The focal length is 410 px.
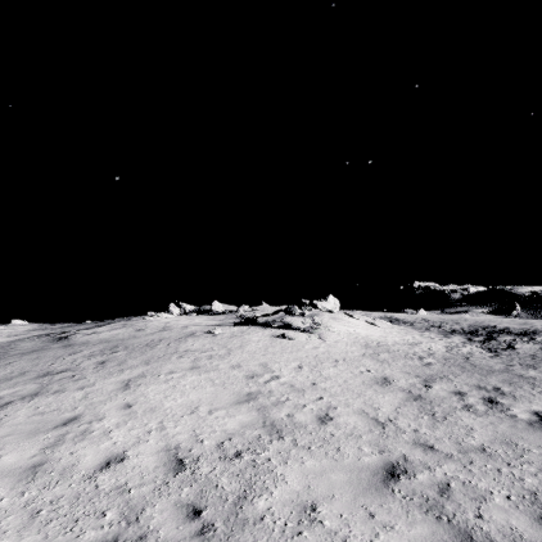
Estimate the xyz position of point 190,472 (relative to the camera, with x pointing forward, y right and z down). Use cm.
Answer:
(620, -122, 302)

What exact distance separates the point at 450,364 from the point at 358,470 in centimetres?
931

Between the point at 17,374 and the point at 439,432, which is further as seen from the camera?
the point at 17,374

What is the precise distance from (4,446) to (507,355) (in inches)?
665

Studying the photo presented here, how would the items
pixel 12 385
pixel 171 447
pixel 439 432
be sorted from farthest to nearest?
1. pixel 12 385
2. pixel 439 432
3. pixel 171 447

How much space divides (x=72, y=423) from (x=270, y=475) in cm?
416

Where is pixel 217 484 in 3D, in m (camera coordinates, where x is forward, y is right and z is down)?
(5.81, -0.77, 2.99)

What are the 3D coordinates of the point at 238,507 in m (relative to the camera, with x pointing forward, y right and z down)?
(5.22, -0.43, 2.96)

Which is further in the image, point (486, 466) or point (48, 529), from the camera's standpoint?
point (486, 466)

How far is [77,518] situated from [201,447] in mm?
2350

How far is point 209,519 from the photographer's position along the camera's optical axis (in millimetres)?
4976

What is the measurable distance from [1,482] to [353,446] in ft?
17.9

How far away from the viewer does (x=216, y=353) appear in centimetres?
1342

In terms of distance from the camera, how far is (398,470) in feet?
20.8

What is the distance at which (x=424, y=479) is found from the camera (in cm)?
607

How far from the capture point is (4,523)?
4832 mm

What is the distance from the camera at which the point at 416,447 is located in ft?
23.7

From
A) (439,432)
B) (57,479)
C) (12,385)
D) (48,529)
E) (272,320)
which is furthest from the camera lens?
(272,320)

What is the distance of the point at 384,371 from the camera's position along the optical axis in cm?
1287

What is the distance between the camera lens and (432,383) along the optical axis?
11709mm

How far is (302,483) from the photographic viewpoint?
232 inches

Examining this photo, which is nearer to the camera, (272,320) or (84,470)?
(84,470)

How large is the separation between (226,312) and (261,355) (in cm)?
3566
